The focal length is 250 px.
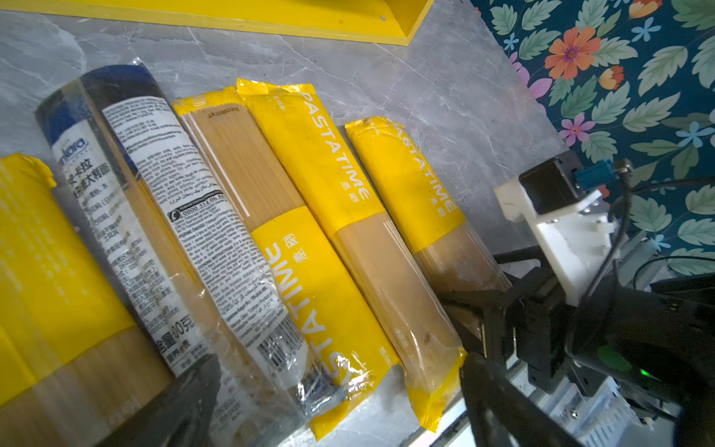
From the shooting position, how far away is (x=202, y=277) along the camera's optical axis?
15.2 centimetres

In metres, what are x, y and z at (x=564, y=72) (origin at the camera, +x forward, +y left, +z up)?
(0.536, -0.478, 0.309)

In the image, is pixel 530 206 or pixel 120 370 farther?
pixel 530 206

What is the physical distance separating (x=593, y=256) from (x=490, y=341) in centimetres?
8.7

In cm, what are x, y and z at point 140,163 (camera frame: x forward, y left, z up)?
(16.2, 13.1, 3.8)

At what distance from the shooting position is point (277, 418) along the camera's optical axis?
0.466ft

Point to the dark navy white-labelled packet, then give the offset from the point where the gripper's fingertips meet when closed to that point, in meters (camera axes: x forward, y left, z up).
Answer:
[127,216], offset (0.059, 0.131, 0.056)

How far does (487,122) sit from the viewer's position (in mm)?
425

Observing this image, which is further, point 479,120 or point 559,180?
point 479,120

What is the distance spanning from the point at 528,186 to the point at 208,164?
0.23 metres

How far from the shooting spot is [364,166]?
27.6 centimetres

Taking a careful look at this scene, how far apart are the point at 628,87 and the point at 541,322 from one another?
0.59m

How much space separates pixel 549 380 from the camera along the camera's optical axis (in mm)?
176

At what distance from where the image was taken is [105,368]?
5.18 inches

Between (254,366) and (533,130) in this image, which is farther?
(533,130)

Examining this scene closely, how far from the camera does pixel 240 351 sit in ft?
0.48

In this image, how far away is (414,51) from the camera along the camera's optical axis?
0.42 m

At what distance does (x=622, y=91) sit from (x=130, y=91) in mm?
762
